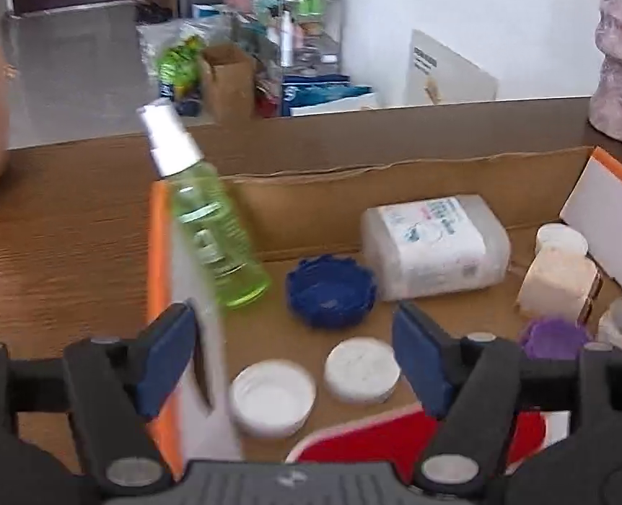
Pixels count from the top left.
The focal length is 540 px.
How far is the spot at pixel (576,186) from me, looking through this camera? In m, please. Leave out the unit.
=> 0.400
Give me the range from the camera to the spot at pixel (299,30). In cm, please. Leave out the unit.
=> 192.4
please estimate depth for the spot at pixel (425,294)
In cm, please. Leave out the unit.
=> 33.5
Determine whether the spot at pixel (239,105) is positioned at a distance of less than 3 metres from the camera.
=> Yes.
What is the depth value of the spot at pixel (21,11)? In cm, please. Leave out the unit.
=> 376.5
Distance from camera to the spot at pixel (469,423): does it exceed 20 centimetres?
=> No.
